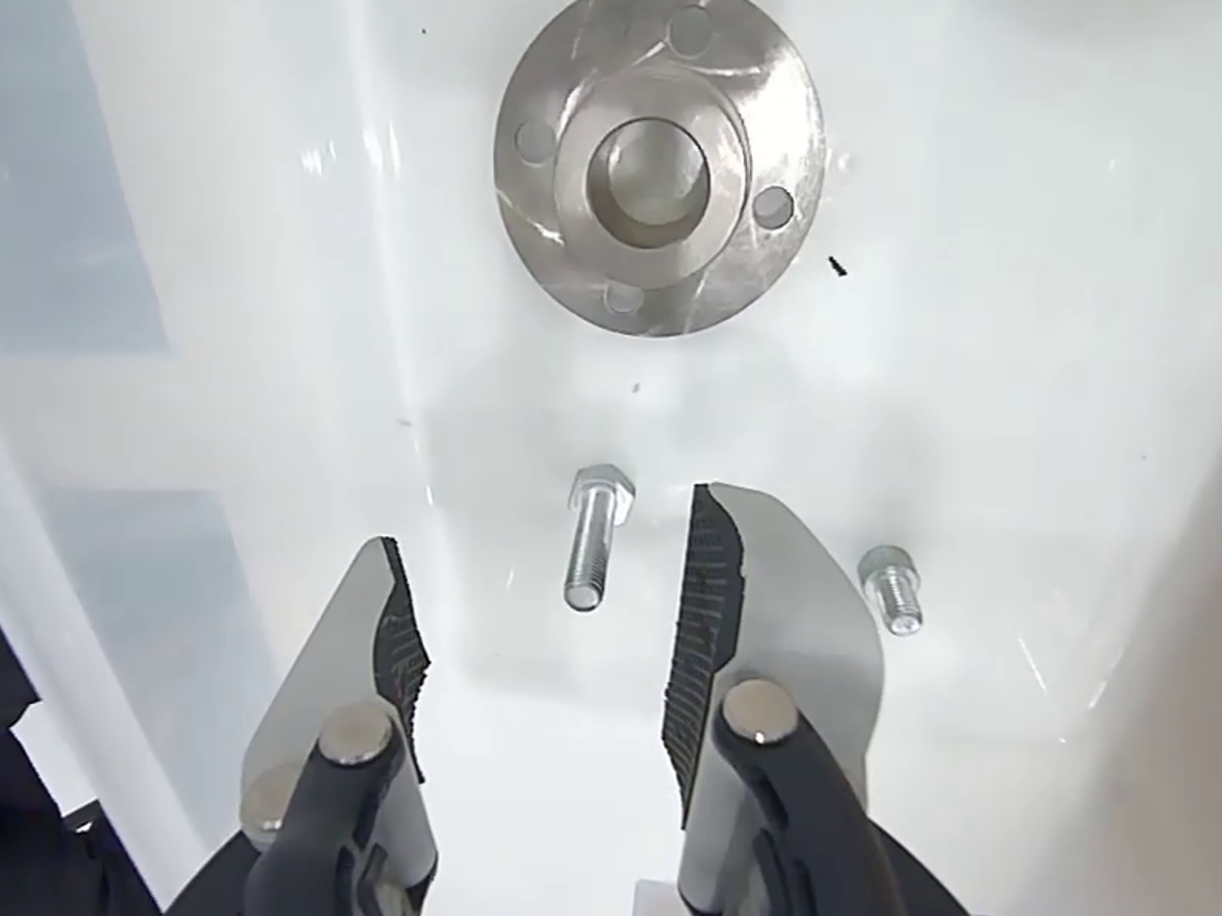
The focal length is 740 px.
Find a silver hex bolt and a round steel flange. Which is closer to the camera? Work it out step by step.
Silver hex bolt: pixel (595, 535), depth ≈ 16.0 cm
Round steel flange: pixel (652, 154), depth ≈ 11.1 cm
Comparison: 11.1 < 16.0
Answer: round steel flange
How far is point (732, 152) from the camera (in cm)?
10.8
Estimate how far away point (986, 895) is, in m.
0.229
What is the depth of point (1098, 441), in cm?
14.8
